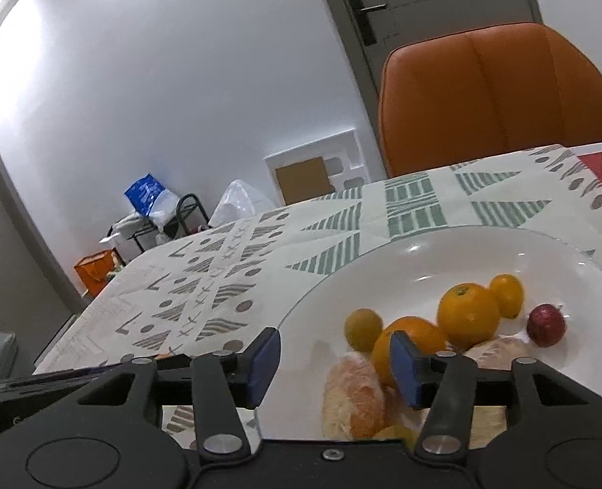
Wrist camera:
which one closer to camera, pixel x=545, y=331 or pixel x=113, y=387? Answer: Pixel x=113, y=387.
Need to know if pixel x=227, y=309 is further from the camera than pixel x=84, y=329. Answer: No.
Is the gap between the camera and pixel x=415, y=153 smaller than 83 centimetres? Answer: Yes.
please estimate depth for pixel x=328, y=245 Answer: ~36.9 centimetres.
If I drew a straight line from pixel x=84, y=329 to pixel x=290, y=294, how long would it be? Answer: ~32.7 centimetres.
